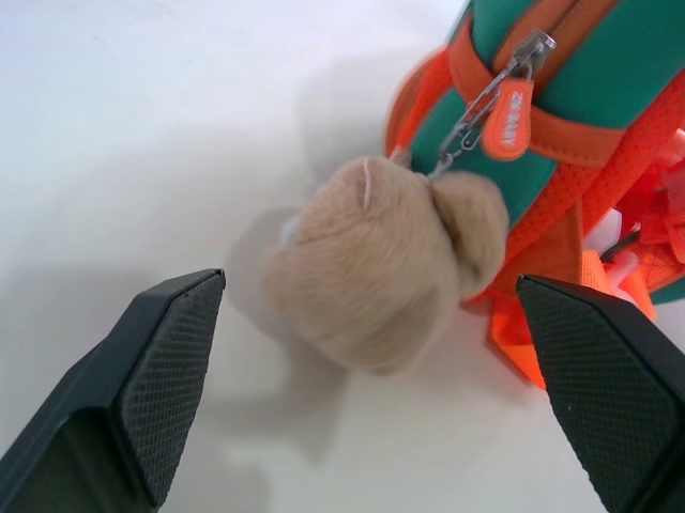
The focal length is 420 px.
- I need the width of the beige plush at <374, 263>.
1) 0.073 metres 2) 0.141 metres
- 1) 0.073 metres
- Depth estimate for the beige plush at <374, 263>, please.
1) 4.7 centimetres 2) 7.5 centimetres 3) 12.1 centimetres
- 3) 12.1 centimetres
